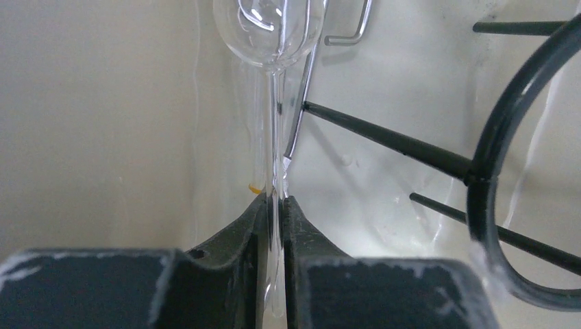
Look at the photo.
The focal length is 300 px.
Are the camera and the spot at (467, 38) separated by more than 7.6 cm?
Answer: Yes.
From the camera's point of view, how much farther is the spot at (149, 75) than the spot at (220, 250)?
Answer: Roughly 8.7 cm.
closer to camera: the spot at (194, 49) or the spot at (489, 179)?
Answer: The spot at (489, 179).
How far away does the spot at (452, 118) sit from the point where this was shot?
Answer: Roughly 19.3 cm.
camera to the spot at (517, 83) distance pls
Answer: Roughly 6.0 cm.
